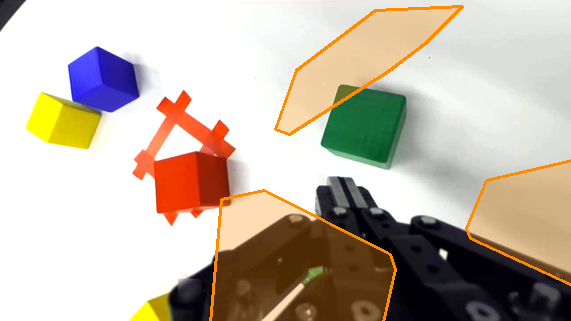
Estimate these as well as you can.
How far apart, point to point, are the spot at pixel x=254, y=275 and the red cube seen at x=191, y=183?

18.6 cm

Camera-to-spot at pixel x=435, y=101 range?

25.1 cm

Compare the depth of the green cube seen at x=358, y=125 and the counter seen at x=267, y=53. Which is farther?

the counter

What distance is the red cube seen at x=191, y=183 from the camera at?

26.7 cm

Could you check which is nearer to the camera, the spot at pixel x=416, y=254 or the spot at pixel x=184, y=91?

the spot at pixel x=416, y=254

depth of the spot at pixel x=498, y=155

23.0 cm

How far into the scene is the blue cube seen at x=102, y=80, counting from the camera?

32.9 cm

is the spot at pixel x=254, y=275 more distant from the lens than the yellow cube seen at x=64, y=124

nope

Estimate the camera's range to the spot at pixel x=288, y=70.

30.3 cm

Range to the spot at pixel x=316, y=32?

29.8 cm

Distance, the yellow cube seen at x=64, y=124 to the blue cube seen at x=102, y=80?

7.9 cm

